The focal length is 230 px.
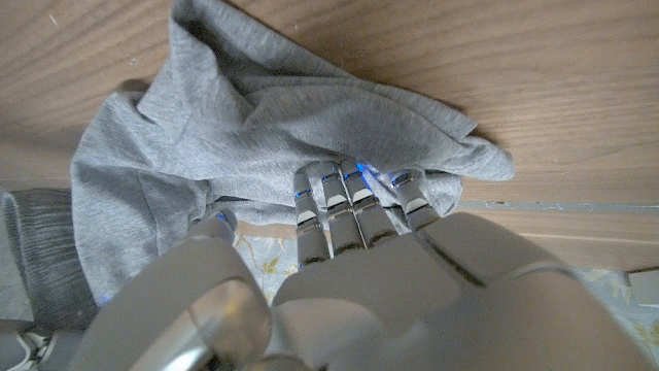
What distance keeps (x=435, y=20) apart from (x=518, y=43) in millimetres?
37

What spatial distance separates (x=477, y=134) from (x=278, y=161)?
0.409 ft

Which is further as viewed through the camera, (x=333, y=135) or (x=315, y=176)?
(x=315, y=176)

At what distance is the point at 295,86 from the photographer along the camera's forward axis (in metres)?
0.12

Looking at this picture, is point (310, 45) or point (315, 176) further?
point (315, 176)

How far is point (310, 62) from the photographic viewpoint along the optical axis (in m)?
0.11

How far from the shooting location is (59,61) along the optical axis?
14.5 centimetres

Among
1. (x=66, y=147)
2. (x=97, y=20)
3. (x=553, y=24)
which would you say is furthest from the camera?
(x=66, y=147)

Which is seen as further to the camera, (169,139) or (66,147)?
(66,147)

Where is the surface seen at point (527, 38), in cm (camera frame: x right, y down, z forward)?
(8.2, -5.7, 9.3)

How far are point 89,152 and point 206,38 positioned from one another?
13.8 cm

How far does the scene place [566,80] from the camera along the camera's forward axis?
0.11 m

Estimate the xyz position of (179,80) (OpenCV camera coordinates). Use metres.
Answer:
(-0.075, -0.053, 0.119)

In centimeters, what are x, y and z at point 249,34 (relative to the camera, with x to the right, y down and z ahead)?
(-3.4, -6.6, 10.6)

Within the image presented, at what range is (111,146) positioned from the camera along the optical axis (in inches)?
6.54

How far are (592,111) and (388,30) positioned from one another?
0.12 metres

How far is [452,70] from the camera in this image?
109 millimetres

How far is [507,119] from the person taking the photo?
131 mm

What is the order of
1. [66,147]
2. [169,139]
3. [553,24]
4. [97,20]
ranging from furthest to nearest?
1. [66,147]
2. [169,139]
3. [97,20]
4. [553,24]

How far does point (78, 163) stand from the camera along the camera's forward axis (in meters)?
0.17

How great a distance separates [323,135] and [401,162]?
4.8cm

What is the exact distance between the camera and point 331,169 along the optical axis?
0.14 m
